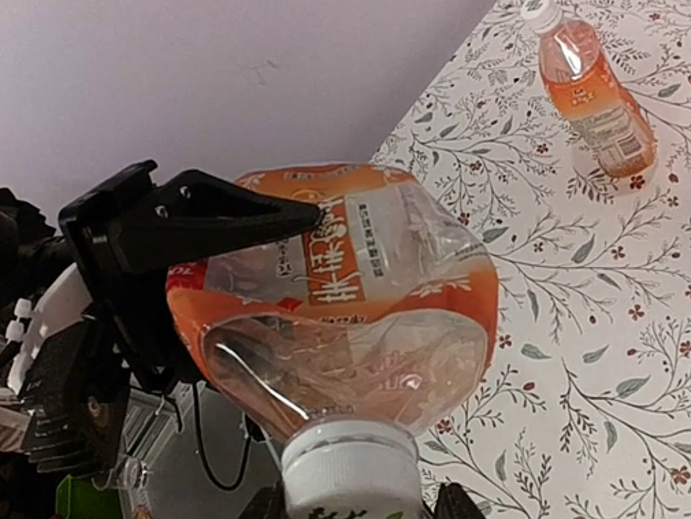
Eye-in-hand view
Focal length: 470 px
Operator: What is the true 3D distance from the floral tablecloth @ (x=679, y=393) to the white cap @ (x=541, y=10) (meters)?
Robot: 0.323 m
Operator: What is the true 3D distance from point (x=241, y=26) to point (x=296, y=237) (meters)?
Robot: 0.550 m
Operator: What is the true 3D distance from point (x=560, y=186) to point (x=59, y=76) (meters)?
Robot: 0.635 m
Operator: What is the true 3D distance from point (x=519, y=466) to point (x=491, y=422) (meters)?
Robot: 0.052 m
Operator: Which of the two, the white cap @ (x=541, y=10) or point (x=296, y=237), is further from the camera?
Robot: the white cap @ (x=541, y=10)
